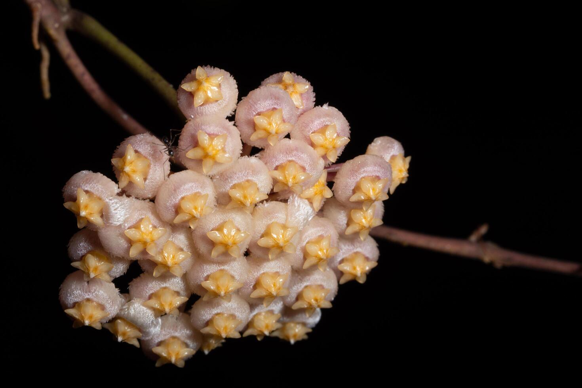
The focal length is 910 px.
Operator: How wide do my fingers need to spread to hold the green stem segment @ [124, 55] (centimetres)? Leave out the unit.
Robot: 0.2
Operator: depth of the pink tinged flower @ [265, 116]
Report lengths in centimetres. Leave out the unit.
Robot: 11.1
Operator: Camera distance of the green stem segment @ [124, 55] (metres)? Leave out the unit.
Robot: 0.135
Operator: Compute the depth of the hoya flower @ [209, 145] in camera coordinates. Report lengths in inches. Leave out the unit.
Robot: 4.3
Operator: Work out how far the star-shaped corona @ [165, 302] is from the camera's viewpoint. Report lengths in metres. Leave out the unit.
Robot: 0.116
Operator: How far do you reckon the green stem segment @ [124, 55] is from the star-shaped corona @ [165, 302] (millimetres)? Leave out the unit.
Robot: 40
